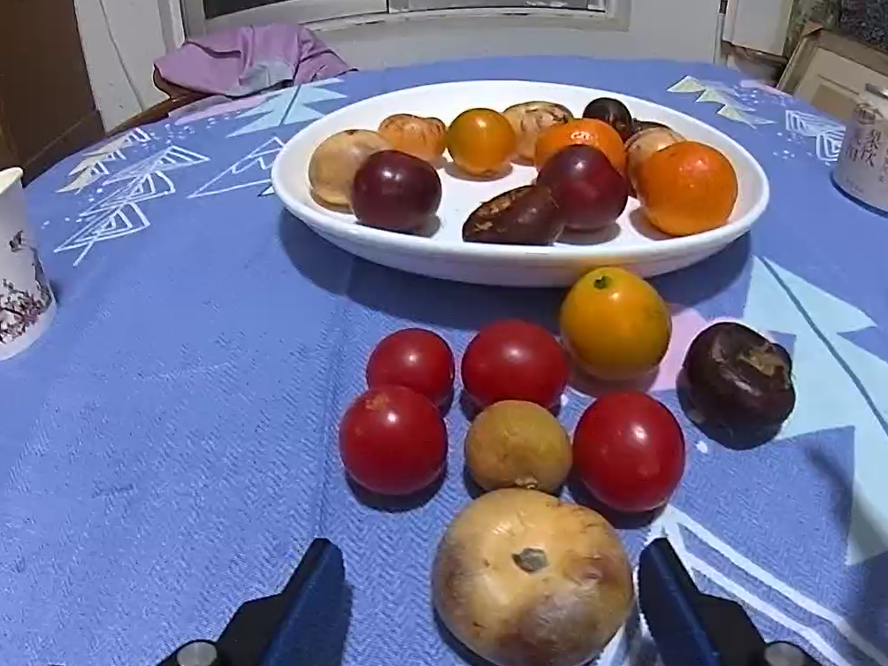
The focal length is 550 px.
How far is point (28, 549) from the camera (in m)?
0.130
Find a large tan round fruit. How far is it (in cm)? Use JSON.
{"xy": [531, 580], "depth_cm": 10.7}
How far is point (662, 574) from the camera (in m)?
0.101
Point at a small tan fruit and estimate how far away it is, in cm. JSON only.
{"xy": [517, 446], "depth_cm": 13.8}
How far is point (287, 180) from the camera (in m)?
0.230
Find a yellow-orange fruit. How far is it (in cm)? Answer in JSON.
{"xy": [615, 322], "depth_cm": 16.0}
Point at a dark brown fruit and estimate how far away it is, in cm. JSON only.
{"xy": [738, 382], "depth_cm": 15.6}
